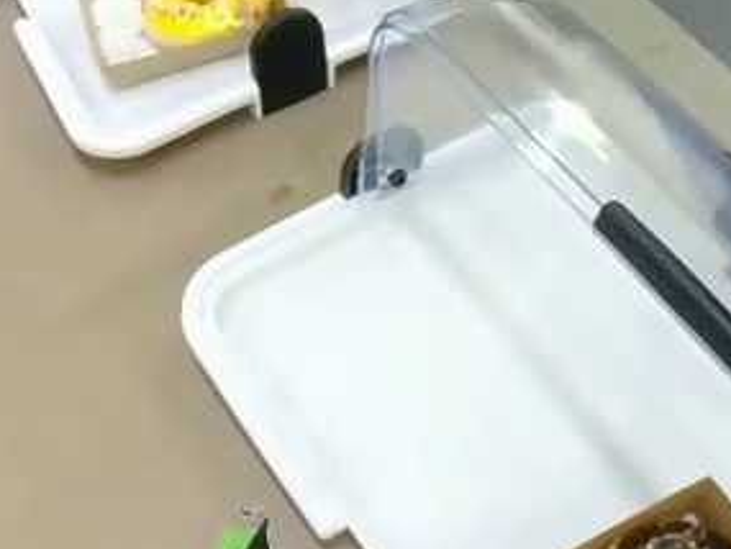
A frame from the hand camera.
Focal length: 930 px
Looking at the point at (83, 178) and the point at (580, 401), the one further back is the point at (83, 178).
Looking through the camera, the point at (260, 139) is about 63 centimeters away.
From the look of it, the point at (137, 439) is 51 centimeters from the camera.
Measured from the camera, the closer of the point at (534, 75) and the point at (309, 119) is the point at (534, 75).
Measured in 3D, the distance from the point at (534, 75) to the point at (137, 439) is 29 centimeters.
The camera sees the point at (324, 111) at a depth of 65 centimeters.
